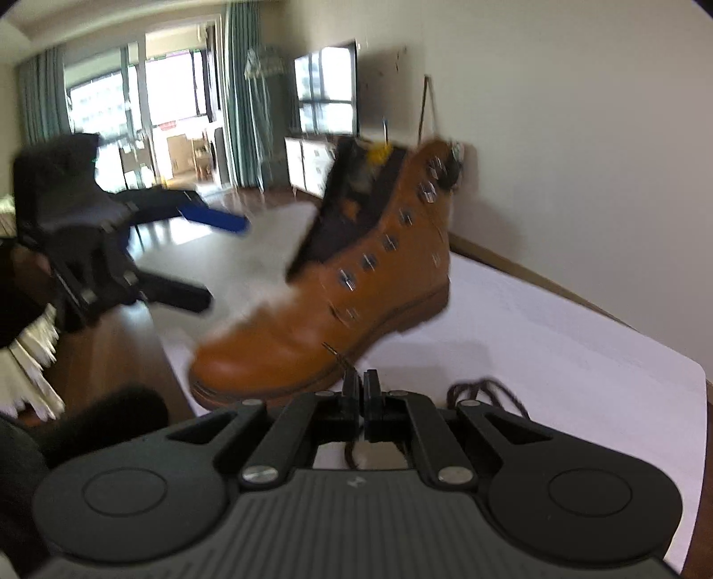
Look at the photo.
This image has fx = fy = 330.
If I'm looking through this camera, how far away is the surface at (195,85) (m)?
3.338 meters, roughly.
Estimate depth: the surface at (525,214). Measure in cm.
It's about 145.9 centimeters away.
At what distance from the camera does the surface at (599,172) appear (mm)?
1037 millimeters, roughly.
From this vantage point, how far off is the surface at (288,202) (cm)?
The depth is 290.3 centimeters.
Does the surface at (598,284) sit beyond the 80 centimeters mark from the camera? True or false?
True
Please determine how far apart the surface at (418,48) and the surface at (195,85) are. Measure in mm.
It's about 3386 millimeters.
